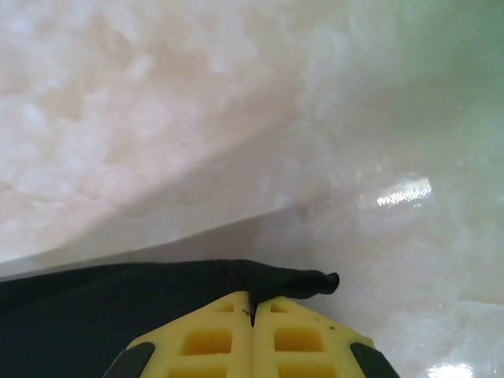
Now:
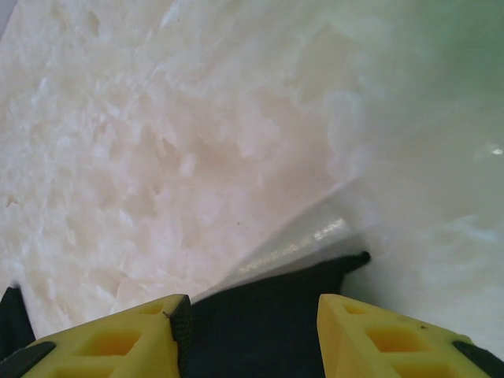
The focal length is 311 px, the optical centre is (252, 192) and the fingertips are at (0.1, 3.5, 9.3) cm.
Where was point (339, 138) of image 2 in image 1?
[315, 76]
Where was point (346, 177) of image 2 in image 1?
[312, 116]
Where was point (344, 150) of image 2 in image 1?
[318, 89]
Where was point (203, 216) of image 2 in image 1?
[142, 130]
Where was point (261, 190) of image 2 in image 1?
[220, 112]
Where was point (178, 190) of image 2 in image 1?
[119, 94]
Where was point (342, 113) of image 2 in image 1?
[326, 52]
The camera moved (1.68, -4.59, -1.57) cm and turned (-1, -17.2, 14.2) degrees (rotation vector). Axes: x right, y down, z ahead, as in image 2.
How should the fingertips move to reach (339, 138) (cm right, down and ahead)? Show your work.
Same point in image 1: (315, 76)
Lens distortion: small
Without the rotation = (315, 76) rotated by (1, 17.2, -14.2) degrees = (385, 32)
Disparity in y = 32 - 138 = -106 px
Pixels from centre = 32 - 192 = -160 px
Depth = (focal length * move down - pixels from centre * move ahead) / disparity = (311 * (-4.59) - (-160) * (-1.57)) / (-106) = (-1427.49 - 251.2) / (-106) = -1678.69 / (-106) = 15.8 cm
Right of the camera = (x - centre x) * depth / focal length = (339 - 252) * 15.8 / 311 = 4.4 cm
Down from the camera = (y - centre y) * depth / focal length = (138 - 192) * 15.8 / 311 = -2.7 cm
Offset = (right, down, depth) - fingertips = (4.4, -2.7, 15.8) - (0.1, 3.5, 9.3) = (4.3, -6.2, 6.5) cm
Would the fingertips close on that exact spot? no
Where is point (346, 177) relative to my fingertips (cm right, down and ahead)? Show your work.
Same point in image 1: (312, 116)
Lens distortion: small
Without the rotation = (312, 116) rotated by (1, 17.2, -14.2) degrees = (393, 76)
Disparity in y = 76 - 177 = -101 px
Pixels from centre = 76 - 192 = -116 px
Depth = (focal length * move down - pixels from centre * move ahead) / disparity = (311 * (-4.59) - (-116) * (-1.57)) / (-101) = (-1427.49 - 182.12) / (-101) = -1609.61 / (-101) = 15.9 cm
Right of the camera = (x - centre x) * depth / focal length = (346 - 252) * 15.9 / 311 = 4.8 cm
Down from the camera = (y - centre y) * depth / focal length = (177 - 192) * 15.9 / 311 = -0.8 cm
Offset = (right, down, depth) - fingertips = (4.8, -0.8, 15.9) - (0.1, 3.5, 9.3) = (4.7, -4.3, 6.6) cm
Would the fingertips close on that exact spot? no
